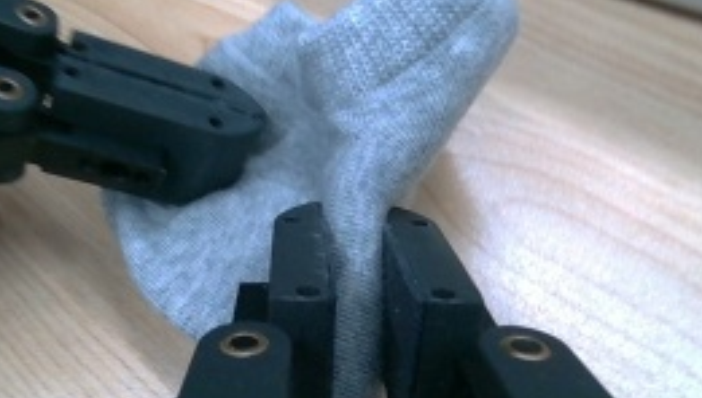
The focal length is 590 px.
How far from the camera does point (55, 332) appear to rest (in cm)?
12.5

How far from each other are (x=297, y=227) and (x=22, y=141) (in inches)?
1.98

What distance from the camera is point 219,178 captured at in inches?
4.06

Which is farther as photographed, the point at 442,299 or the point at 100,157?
the point at 100,157

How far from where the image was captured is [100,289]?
13.0cm

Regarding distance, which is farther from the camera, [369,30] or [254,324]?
[369,30]

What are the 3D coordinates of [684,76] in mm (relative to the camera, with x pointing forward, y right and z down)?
(146, 78, -29)

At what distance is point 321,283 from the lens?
72 mm

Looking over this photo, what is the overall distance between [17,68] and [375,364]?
8.7 centimetres

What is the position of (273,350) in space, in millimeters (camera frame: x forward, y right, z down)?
(62, -9, 17)

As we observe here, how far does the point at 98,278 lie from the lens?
132 mm

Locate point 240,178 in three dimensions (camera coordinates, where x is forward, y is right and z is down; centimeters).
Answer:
(10.6, -2.0, -0.4)

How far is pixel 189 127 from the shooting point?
10.7 cm

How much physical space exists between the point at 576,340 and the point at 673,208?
3.7 cm

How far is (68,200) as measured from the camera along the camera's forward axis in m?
0.145

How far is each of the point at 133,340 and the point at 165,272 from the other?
0.036 metres

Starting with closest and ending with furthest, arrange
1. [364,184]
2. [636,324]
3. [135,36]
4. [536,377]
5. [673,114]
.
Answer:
[536,377] → [364,184] → [636,324] → [673,114] → [135,36]

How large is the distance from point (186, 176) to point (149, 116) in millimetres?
14

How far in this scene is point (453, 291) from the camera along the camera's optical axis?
73 millimetres

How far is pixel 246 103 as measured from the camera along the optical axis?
10.5 cm

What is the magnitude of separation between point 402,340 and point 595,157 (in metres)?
0.081

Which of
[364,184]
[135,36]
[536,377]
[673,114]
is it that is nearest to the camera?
[536,377]

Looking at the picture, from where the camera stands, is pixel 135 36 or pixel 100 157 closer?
pixel 100 157
